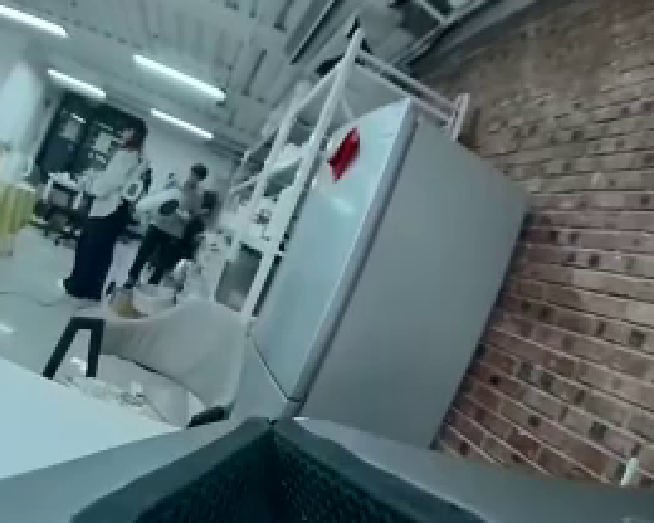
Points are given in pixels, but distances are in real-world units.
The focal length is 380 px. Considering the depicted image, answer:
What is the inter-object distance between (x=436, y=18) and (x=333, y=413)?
2.046 m

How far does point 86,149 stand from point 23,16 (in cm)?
192.2

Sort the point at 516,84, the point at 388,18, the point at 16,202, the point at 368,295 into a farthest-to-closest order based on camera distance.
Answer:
the point at 16,202, the point at 388,18, the point at 516,84, the point at 368,295

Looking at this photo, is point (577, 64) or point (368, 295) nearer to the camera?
point (368, 295)

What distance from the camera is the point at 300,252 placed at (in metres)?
1.273

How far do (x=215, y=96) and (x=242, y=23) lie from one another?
107.3 centimetres

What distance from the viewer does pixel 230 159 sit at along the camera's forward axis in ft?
14.145

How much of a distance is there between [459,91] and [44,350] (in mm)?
2756

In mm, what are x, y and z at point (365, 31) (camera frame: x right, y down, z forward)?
(293, -1501, 2259)

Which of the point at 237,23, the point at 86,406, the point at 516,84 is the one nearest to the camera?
the point at 86,406

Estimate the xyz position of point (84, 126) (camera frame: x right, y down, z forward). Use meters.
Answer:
(-2.978, -1.670, 3.930)

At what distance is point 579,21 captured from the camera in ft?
4.145

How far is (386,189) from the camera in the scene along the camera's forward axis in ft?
3.295

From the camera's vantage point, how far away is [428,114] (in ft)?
5.678

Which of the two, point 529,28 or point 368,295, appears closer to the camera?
point 368,295

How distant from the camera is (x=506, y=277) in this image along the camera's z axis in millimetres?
1284

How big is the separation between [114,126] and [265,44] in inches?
88.26

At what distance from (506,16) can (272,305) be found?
1878mm

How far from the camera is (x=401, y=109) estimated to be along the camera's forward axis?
101.4cm

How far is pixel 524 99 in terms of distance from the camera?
4.795 feet

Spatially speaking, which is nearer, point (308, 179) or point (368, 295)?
point (368, 295)

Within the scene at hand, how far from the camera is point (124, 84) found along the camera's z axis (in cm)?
381.9

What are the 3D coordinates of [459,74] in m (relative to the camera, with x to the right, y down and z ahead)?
(0.777, -1.050, 2.006)
